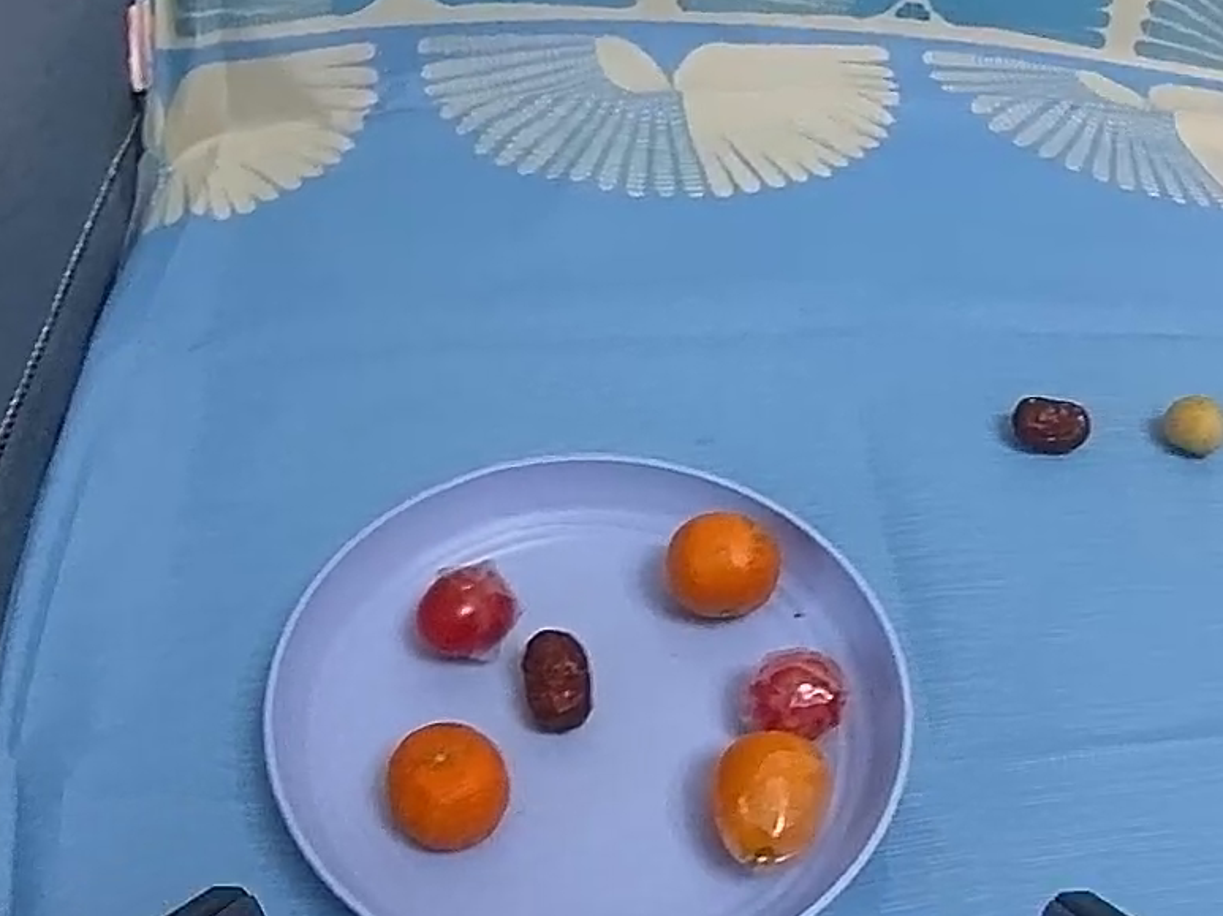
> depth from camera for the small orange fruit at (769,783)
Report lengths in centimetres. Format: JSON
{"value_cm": 33.1}
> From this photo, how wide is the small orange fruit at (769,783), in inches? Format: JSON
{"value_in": 1.3}
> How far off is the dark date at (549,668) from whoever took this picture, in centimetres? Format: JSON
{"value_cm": 36.7}
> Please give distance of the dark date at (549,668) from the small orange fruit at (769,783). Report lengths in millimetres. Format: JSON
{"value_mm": 81}
